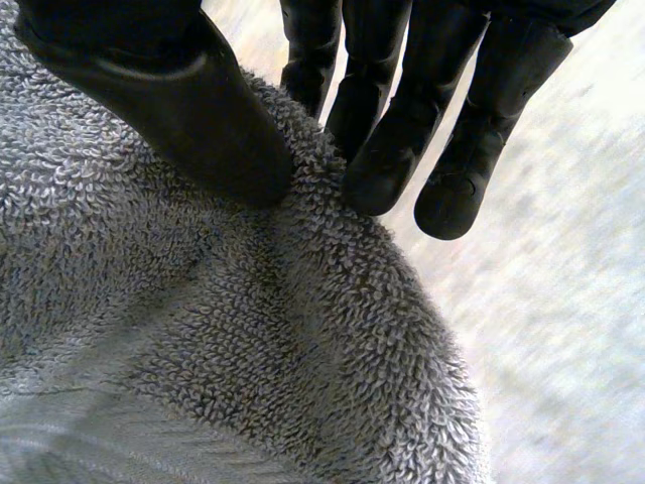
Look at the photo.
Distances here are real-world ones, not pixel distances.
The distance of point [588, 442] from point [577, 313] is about 18.7cm.
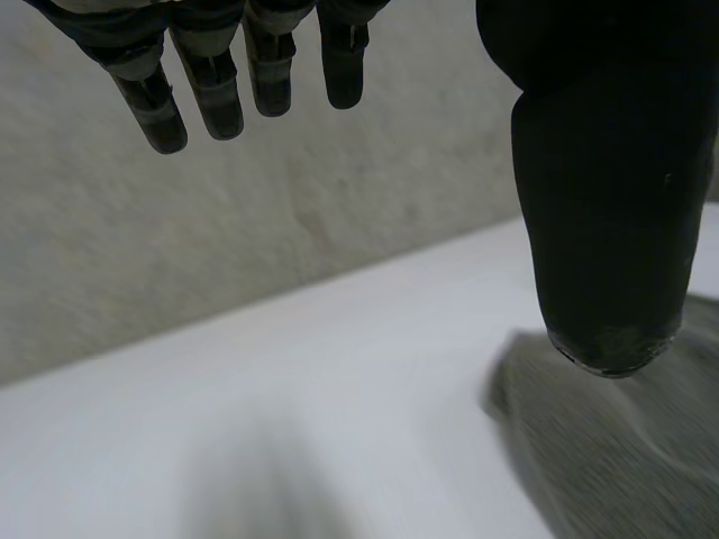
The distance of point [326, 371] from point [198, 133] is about 38.4cm.
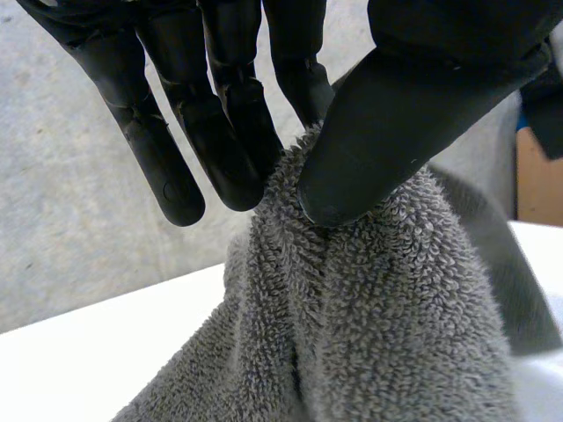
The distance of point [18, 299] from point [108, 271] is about 14.3cm.
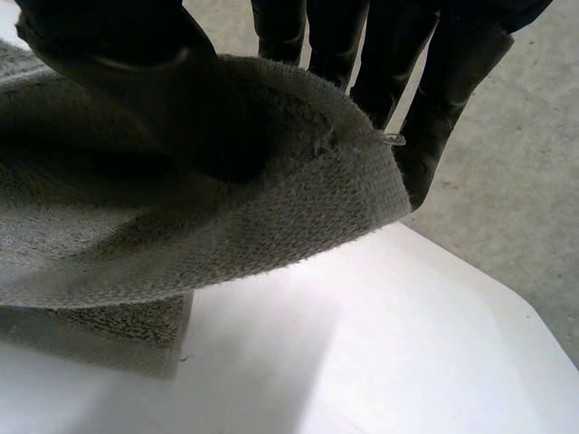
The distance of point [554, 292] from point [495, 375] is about 44.3cm.
